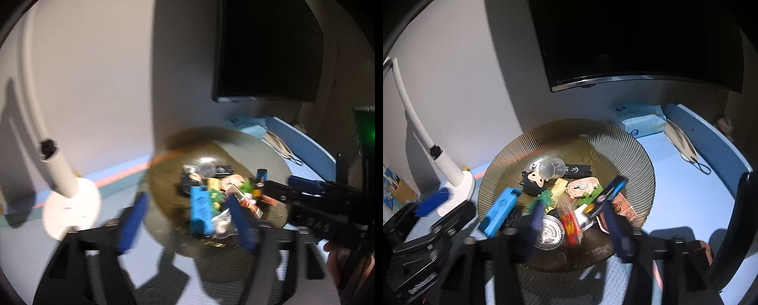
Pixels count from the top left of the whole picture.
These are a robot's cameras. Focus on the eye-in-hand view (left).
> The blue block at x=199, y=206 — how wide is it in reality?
2.6 cm
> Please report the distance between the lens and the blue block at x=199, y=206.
16.4 cm
